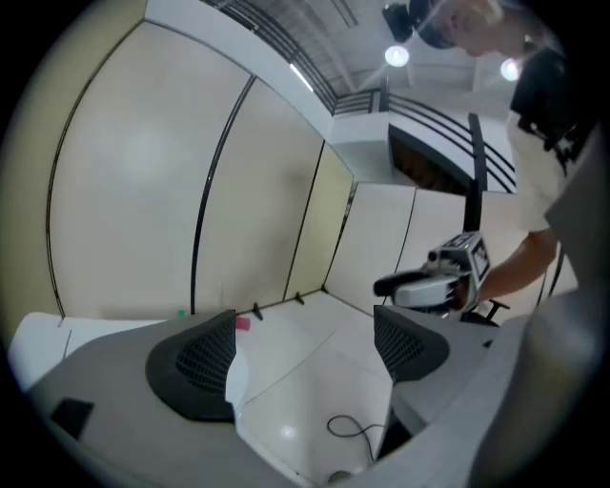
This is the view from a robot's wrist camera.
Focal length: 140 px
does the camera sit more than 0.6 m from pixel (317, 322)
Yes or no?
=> yes
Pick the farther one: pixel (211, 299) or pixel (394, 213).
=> pixel (394, 213)
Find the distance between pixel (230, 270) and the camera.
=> 0.96 m
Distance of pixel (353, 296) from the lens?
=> 1.91 m
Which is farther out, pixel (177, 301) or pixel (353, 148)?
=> pixel (353, 148)
